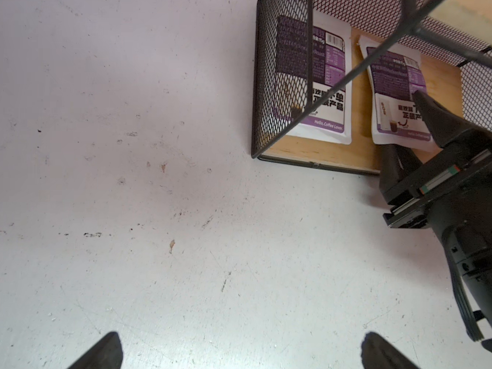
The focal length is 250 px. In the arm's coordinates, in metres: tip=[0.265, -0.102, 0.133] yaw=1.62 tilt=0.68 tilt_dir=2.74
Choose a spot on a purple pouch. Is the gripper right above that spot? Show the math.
Purple pouch: pixel (390, 85)
Spot straight below the gripper: (191, 290)
Error right in the image ≈ 0.206 m
Error up in the image ≈ 0.195 m
Image right, in the arm's axes = (cos(yaw), sin(yaw)) = (cos(1.62), sin(1.62)) = (-0.049, 0.999)
Image up, in the arm's axes = (-sin(yaw), cos(yaw)) = (-0.999, -0.049)
Move = error right × image right + error up × image up = 0.206 × (-0.049, 0.999) + 0.195 × (-0.999, -0.049) = (-0.205, 0.196) m
New position = tip + move = (0.265, -0.102) + (-0.205, 0.196) = (0.060, 0.094) m
Distance to move = √((-0.205)² + 0.196²) = 0.284 m
Lined up (within 0.02 m)? 0.284 ≥ 0.02, so no
